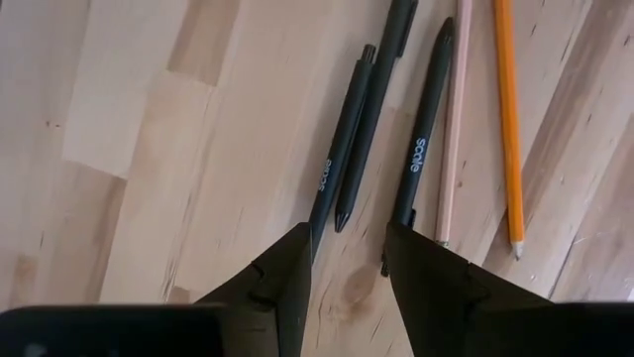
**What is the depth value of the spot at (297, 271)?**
7.6cm

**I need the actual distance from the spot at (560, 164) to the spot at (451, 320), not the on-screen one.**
16.7cm

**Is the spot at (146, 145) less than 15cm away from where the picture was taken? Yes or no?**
no

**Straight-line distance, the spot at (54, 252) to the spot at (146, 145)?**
9.4cm

